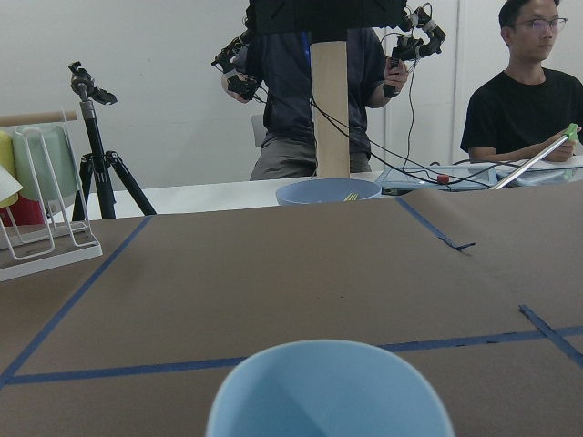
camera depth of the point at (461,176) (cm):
110.4
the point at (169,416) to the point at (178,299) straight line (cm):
15.4
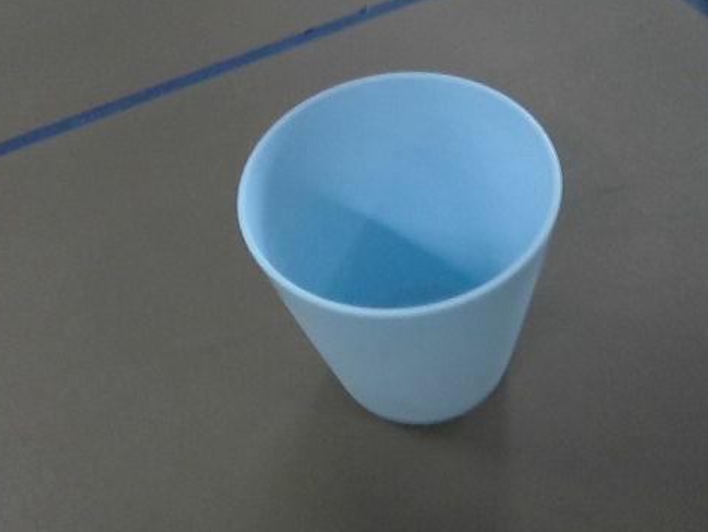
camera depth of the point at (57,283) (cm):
27.5
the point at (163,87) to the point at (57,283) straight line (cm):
11.4
